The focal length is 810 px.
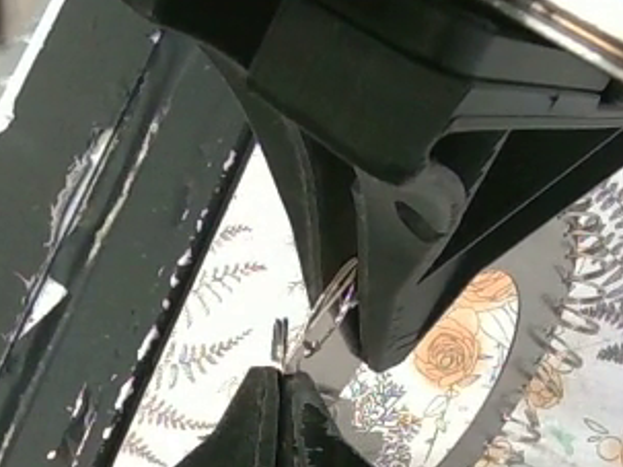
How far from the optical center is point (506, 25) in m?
0.077

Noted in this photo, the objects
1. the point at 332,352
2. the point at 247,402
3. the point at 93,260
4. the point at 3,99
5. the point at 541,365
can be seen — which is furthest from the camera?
the point at 3,99

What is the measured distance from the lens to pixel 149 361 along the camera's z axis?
1.155ft

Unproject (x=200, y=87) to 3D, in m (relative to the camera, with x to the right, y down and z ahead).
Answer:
(-0.054, -0.070, 0.393)

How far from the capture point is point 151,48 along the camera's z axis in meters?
0.402

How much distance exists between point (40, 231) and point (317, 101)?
324 mm

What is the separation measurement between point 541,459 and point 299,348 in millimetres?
189

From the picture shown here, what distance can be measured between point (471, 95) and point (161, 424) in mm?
294

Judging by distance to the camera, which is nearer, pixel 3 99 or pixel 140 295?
pixel 140 295

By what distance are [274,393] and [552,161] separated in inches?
2.46

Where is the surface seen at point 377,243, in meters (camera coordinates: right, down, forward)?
(0.011, 0.002, 0.135)

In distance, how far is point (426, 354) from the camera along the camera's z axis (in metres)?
0.334

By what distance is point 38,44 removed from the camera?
415 millimetres

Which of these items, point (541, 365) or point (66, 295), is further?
point (66, 295)

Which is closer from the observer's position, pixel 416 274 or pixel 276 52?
pixel 276 52

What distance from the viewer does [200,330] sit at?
1.159 feet

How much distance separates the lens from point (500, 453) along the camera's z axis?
1.041 feet

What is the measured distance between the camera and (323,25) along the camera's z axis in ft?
0.256

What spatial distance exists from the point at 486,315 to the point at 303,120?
0.270 metres

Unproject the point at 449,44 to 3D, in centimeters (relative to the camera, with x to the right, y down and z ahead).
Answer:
(1.2, -1.6, 7.2)

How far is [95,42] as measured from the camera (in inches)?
16.07

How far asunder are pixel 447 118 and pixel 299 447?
4.9 cm

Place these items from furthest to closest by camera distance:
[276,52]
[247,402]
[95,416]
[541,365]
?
1. [95,416]
2. [541,365]
3. [247,402]
4. [276,52]
